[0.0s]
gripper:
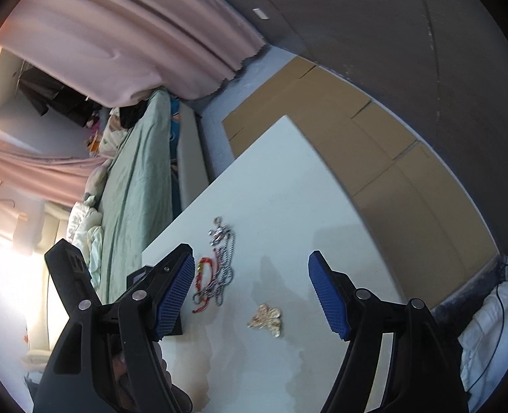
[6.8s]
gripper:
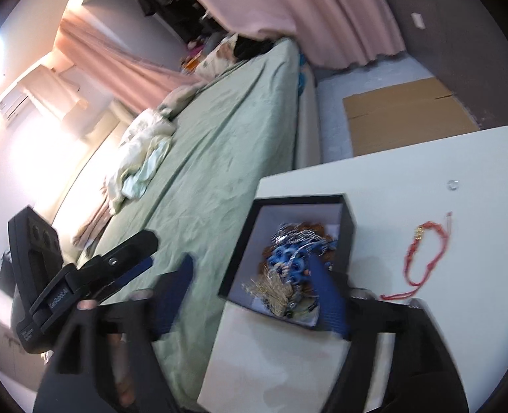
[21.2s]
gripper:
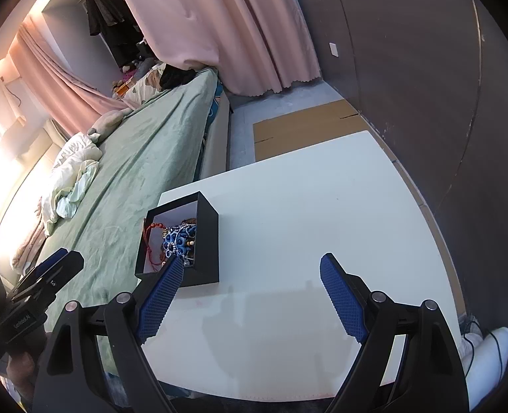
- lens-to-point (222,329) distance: 20.8 cm.
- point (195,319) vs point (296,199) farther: Point (296,199).
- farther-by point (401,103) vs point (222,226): 25.5 cm.
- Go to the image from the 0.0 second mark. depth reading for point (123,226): 62.5 cm.
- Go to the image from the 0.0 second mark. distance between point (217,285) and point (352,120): 73.6 cm.
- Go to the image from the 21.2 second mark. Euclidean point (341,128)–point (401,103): 45.1 cm.
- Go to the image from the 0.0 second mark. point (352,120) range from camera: 66.7 cm.
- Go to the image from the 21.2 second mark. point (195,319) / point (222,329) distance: 4.3 cm.
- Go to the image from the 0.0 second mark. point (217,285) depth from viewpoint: 25.1 cm.
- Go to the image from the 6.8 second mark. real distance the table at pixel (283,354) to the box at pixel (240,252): 12.0 cm.
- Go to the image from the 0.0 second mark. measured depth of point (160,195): 64.0 cm.
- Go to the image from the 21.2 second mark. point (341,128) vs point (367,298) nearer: Point (367,298).
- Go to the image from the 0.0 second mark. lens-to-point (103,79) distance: 90.6 cm.
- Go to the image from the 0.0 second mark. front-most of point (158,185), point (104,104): Point (158,185).
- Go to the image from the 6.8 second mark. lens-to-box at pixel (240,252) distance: 20.7 cm.
